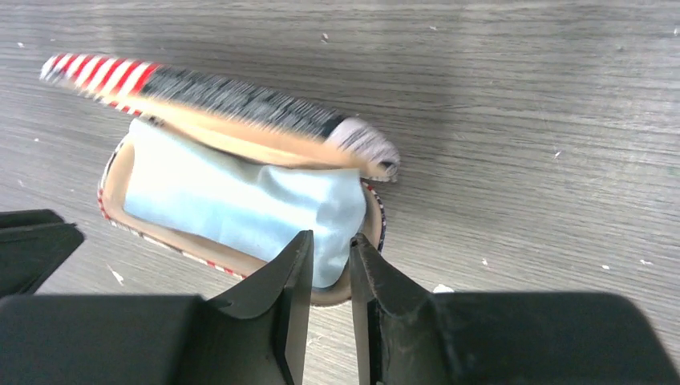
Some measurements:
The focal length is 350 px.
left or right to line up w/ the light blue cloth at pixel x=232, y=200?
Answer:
Left.
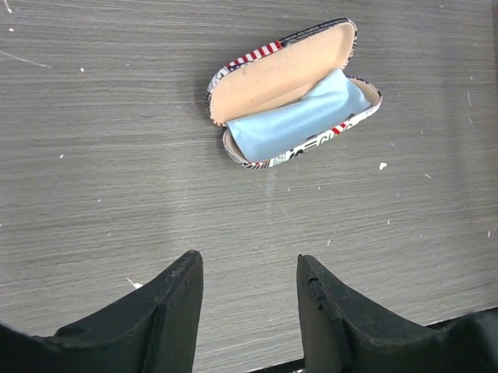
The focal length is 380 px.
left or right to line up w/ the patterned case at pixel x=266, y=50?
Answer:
Right.
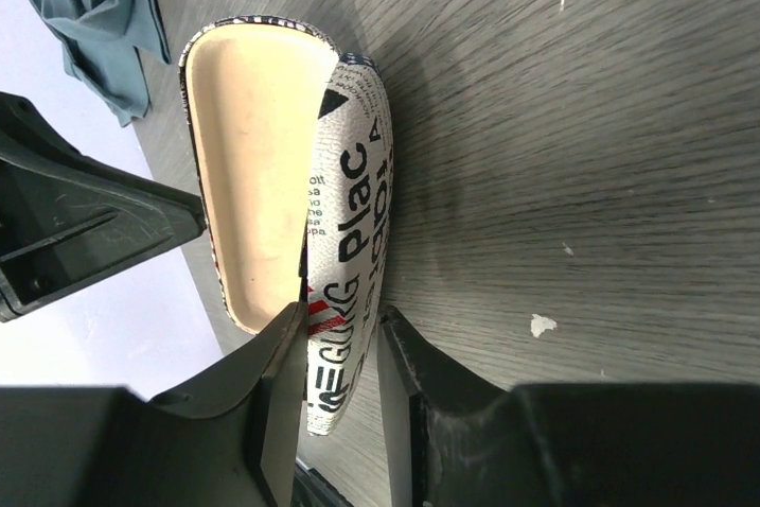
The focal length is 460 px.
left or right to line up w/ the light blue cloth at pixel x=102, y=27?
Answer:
Left.
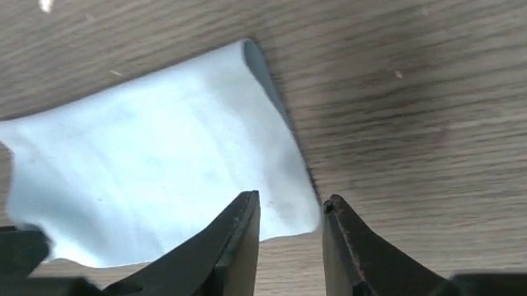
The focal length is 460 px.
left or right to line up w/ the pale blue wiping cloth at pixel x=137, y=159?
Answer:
Left.
